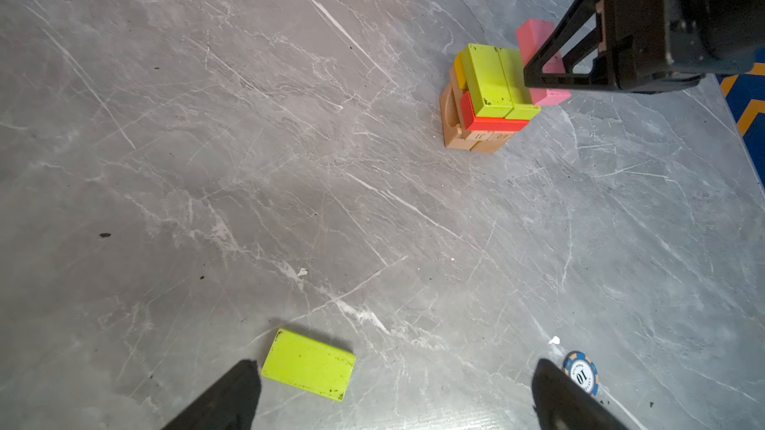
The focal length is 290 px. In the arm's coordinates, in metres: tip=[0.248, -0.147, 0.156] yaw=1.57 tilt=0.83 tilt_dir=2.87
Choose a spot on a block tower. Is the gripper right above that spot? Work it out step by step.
Block tower: at (488, 75)
Spot straight below the gripper: (339, 342)
Gap right in the picture ≈ 0.105 m
Gap up in the picture ≈ 0.203 m
Picture right, in the arm's axes = (cos(yaw), sin(yaw)) = (cos(1.57), sin(1.57)) = (0.001, 1.000)
Picture up, in the arm's axes = (-sin(yaw), cos(yaw)) = (-1.000, 0.001)
Move = gap right × picture right + gap up × picture up = 0.105 × (0.001, 1.000) + 0.203 × (-1.000, 0.001) = (-0.203, 0.105) m
New position = tip + move = (0.248, -0.147) + (-0.203, 0.105) = (0.045, -0.042) m
Length of the move = √((-0.203)² + 0.105²) = 0.229 m
Lined up (within 0.02 m)? 0.229 ≥ 0.02, so no
